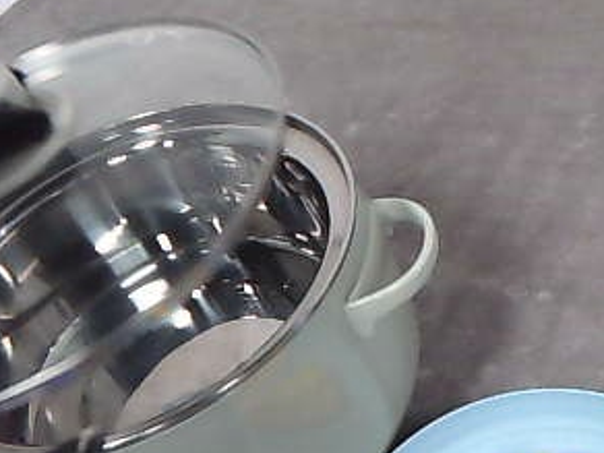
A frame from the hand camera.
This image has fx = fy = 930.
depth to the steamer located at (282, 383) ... 400 millimetres
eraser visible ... Nope
